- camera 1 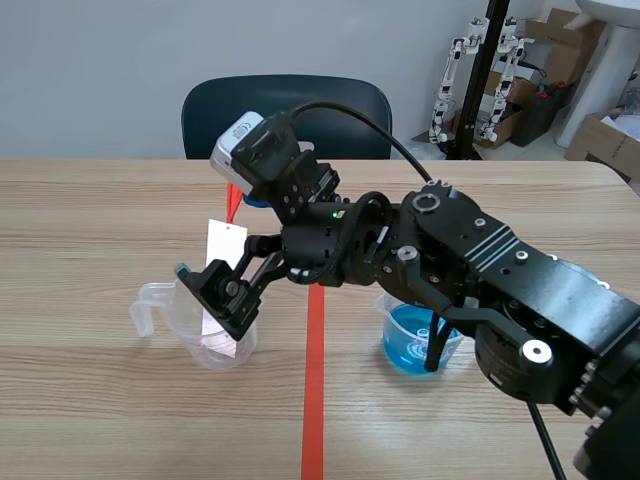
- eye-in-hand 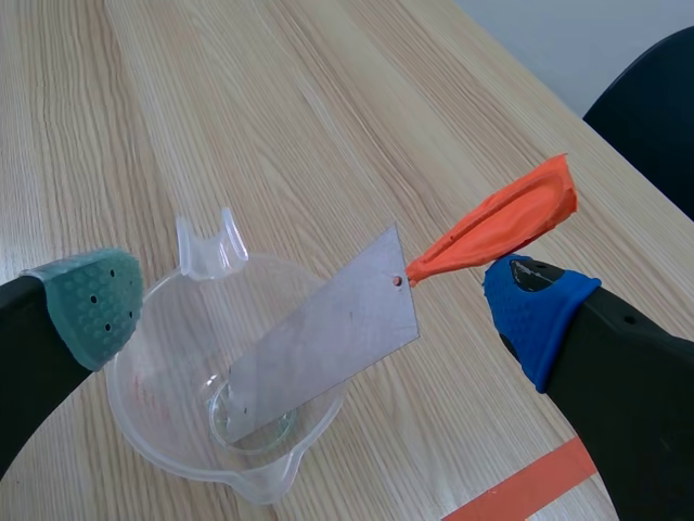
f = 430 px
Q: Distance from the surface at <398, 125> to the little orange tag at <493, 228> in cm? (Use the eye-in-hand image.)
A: Estimated: 29.8 cm.
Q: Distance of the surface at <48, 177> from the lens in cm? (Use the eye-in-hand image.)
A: Roughly 30.8 cm from the viewpoint.
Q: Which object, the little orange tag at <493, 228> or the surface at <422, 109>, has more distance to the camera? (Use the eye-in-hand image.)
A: The surface at <422, 109> sits farther back.
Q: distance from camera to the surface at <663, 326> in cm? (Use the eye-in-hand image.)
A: Depth: 29.9 cm.
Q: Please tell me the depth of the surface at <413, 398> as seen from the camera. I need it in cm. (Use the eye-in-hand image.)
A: About 25.1 cm.
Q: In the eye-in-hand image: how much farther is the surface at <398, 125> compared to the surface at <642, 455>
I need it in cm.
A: The surface at <398, 125> is 31.6 cm farther back.
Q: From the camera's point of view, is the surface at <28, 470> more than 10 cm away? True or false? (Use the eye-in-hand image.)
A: true
